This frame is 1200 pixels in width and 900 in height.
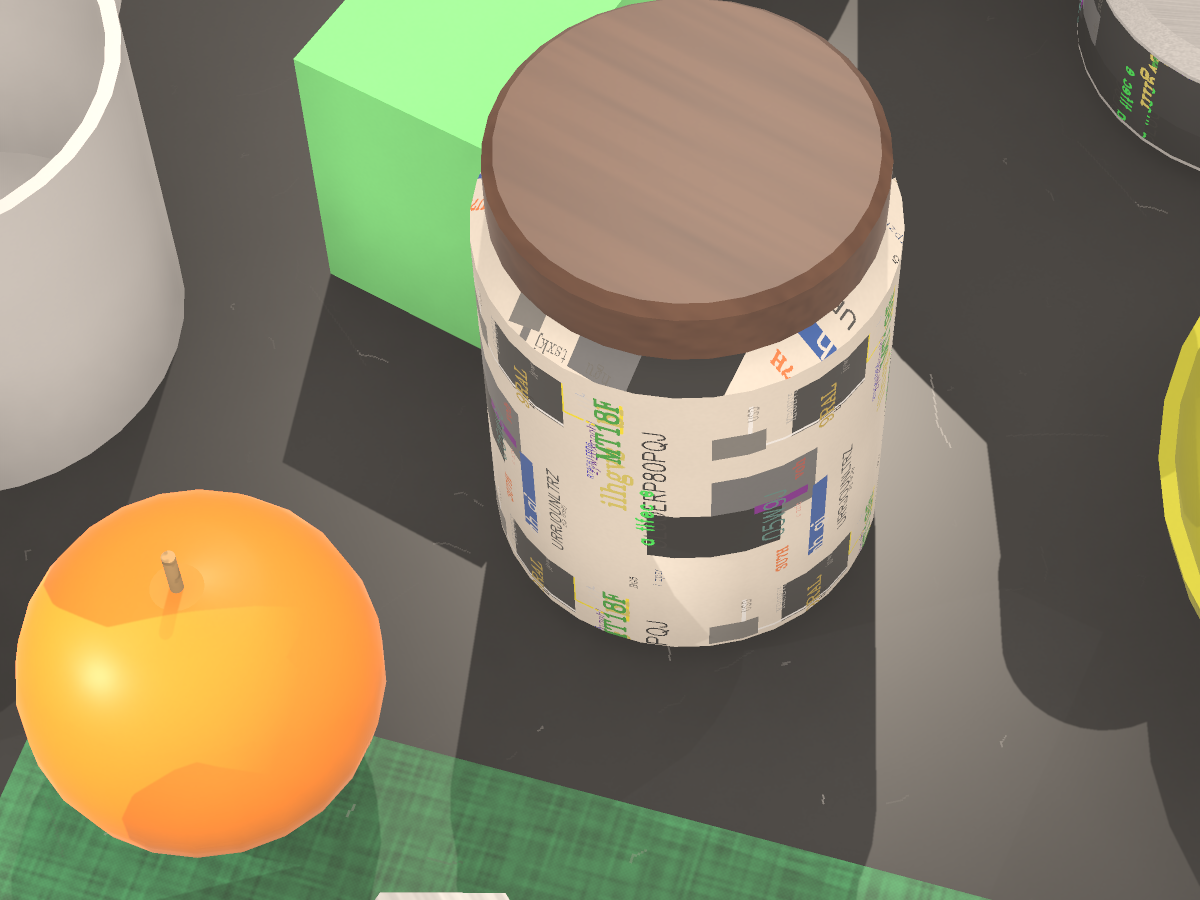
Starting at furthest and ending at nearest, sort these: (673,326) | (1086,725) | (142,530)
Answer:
1. (1086,725)
2. (142,530)
3. (673,326)

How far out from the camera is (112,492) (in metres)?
0.58

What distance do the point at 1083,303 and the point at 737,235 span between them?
0.15 m

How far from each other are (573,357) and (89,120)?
0.11 m

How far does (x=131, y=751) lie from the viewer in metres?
0.49

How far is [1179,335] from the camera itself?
0.59m

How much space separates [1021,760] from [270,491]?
0.16m

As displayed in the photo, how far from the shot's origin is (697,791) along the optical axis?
53.9cm

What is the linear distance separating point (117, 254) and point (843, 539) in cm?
15.0

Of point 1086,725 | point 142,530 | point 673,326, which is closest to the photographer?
point 673,326

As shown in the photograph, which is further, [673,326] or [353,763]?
[353,763]

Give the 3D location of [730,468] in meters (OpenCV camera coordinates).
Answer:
(0.023, 0.003, 0.498)

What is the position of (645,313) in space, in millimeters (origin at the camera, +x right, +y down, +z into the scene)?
(7, -22, 465)

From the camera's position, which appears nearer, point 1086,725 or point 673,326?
point 673,326

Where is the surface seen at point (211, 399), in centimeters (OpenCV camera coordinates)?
(-8.0, -1.0, 59.1)

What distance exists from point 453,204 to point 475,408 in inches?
1.95

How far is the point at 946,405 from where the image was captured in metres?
0.58

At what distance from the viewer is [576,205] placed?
1.560 feet

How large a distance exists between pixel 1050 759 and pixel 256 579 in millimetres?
155

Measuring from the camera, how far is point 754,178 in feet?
1.57

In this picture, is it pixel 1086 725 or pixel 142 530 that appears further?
pixel 1086 725

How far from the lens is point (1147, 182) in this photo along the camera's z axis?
61.5 centimetres

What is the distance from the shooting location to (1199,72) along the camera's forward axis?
1.937ft
